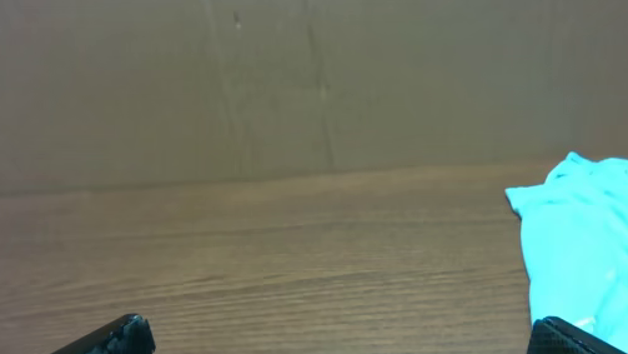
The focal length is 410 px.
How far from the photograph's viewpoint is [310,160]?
64.6 centimetres

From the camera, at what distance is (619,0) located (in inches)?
18.79

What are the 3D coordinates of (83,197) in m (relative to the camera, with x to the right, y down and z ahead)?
(-0.401, 0.035, 0.729)

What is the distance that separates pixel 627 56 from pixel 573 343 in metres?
0.587

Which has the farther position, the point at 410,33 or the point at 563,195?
the point at 410,33

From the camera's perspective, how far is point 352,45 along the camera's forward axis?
1.832ft

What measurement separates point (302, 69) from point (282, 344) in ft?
1.262

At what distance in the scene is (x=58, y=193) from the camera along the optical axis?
761mm

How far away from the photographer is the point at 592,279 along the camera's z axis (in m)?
0.317

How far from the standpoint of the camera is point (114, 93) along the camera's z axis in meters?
0.655

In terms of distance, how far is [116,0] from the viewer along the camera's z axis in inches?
23.26

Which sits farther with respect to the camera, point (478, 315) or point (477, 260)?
point (477, 260)

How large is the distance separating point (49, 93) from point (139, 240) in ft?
1.052

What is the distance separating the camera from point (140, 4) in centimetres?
58.7

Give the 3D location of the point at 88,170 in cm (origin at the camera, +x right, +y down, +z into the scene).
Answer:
(-39.4, -1.0, 73.2)

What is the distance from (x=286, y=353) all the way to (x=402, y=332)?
97 millimetres

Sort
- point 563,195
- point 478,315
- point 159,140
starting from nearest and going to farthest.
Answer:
1. point 478,315
2. point 563,195
3. point 159,140

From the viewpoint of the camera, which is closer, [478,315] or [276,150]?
[478,315]

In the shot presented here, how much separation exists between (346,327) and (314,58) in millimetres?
377

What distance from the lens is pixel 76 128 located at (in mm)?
698

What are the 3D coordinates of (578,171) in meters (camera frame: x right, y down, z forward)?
(0.336, -0.007, 0.491)

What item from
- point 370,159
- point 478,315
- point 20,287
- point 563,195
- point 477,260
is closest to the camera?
point 478,315

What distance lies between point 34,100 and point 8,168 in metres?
0.163
